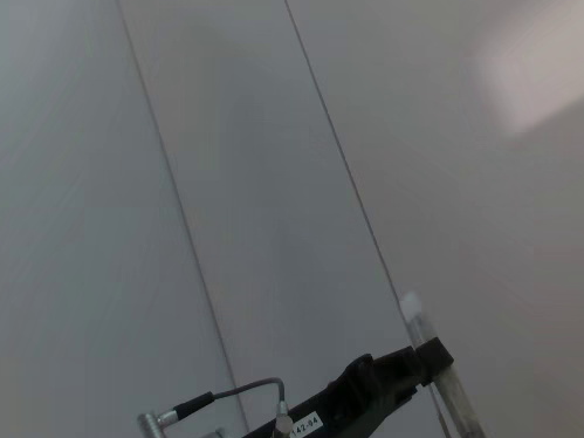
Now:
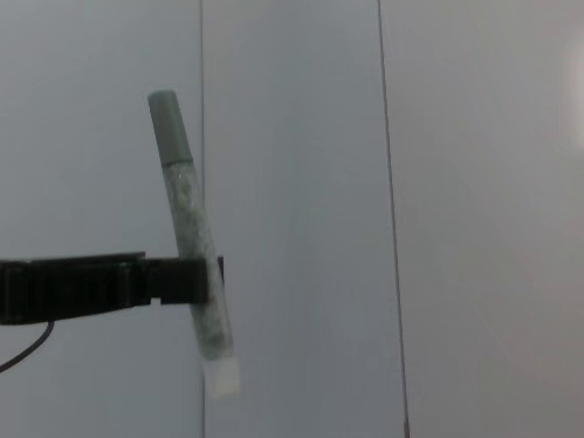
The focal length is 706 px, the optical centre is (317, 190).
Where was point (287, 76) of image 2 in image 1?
[244, 138]
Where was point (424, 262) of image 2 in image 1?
[412, 271]
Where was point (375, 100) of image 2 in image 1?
[327, 140]
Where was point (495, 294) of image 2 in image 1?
[479, 281]
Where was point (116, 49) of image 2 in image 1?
[81, 158]
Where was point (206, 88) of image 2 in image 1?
[173, 168]
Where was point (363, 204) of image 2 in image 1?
[344, 234]
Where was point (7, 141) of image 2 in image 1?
[7, 271]
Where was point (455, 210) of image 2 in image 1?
[425, 217]
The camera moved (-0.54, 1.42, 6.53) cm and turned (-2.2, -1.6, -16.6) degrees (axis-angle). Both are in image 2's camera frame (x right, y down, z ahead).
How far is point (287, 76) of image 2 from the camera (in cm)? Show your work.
Match in image 1: (244, 138)
Lens distortion: small
Corrected for the turn = (244, 138) rotated by (2.2, 1.6, 16.6) degrees = (285, 95)
Shift in y = 95 - 76 = 19 px
Pixels from centre = 95 - 190 = -95 px
Depth = (focal length * move down - pixels from centre * move ahead) / shift = (706 * 1.42 - (-95) * 6.53) / 19 = (1002.52 - (-620.35)) / 19 = 1622.87 / 19 = 85.4 cm
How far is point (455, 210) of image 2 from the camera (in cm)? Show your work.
Match in image 1: (425, 217)
Lens distortion: small
Corrected for the turn = (425, 217) rotated by (2.2, 1.6, 16.6) degrees = (436, 223)
Shift in x = 436 - 455 = -19 px
Pixels from centre = 436 - 317 = 119 px
Depth = (focal length * move right - pixels from centre * move ahead) / shift = (706 * (-0.54) - 119 * 6.53) / (-19) = (-381.24 - 777.07) / (-19) = -1158.31 / (-19) = 61.0 cm
